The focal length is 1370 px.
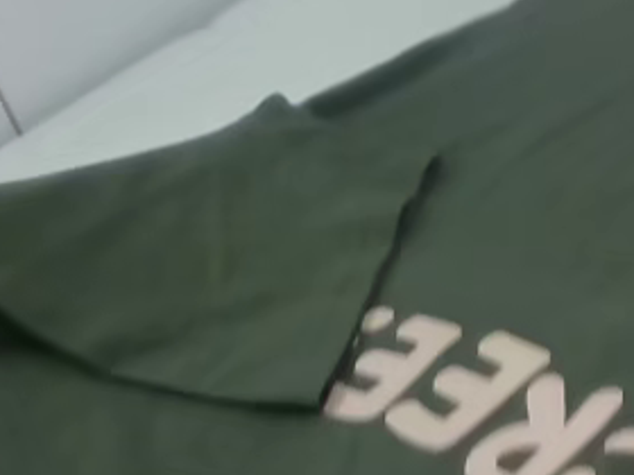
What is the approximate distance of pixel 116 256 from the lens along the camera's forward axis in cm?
56.2

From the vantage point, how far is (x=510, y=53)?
68.8 cm

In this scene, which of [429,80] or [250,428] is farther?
[429,80]

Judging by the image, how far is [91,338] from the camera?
539 millimetres

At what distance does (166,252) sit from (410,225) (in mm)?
102

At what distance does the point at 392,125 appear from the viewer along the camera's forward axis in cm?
66.8

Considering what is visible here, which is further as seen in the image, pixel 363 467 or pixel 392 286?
pixel 392 286

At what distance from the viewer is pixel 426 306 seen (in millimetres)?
509

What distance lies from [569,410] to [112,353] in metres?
0.195

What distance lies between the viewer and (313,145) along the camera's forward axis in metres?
0.632

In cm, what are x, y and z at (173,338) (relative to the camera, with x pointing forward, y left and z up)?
(54.0, 5.7, -4.0)

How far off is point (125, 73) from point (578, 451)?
0.685m

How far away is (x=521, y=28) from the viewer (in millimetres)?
723

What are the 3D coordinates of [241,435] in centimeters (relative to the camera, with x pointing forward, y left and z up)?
(47.7, 2.6, -6.9)

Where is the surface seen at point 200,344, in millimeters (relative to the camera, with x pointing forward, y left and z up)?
(533, 45, -42)

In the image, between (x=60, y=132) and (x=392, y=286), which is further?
(x=60, y=132)

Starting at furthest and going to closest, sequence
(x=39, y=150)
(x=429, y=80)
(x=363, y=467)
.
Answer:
(x=39, y=150) → (x=429, y=80) → (x=363, y=467)

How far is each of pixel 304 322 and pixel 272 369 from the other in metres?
0.030

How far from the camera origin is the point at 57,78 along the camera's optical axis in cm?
101.5

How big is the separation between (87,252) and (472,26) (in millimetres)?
283

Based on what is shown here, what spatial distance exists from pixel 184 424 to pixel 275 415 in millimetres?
37

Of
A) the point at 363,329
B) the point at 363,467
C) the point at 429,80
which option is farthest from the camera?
the point at 429,80

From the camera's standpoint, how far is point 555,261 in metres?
0.502
